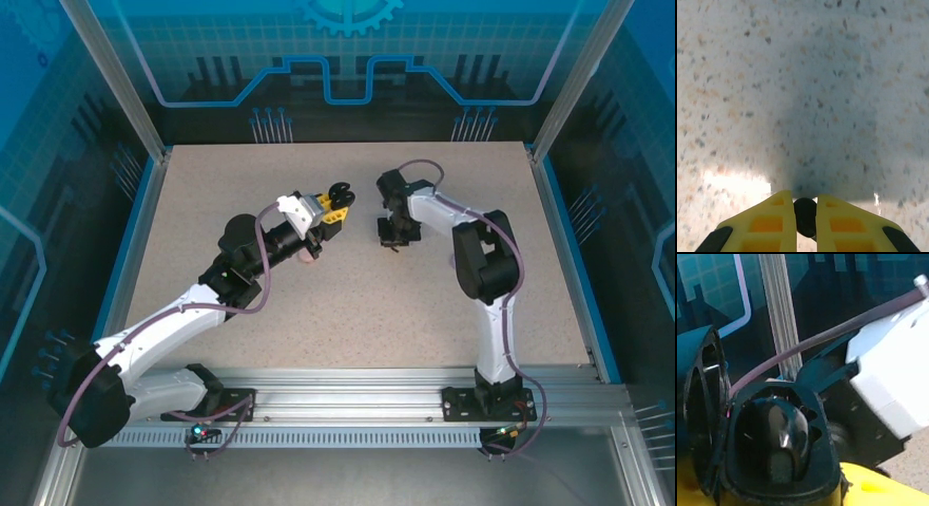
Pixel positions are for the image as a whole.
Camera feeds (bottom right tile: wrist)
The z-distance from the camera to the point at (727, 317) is 78.6 centimetres.
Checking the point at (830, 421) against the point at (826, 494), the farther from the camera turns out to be the point at (830, 421).
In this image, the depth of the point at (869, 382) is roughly 23.3 centimetres.
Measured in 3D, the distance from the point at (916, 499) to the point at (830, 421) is 16.6 centimetres.
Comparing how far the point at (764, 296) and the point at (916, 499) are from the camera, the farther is the point at (764, 296).
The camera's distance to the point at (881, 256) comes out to 72.7 centimetres.
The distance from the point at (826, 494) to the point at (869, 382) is 16.8 centimetres.
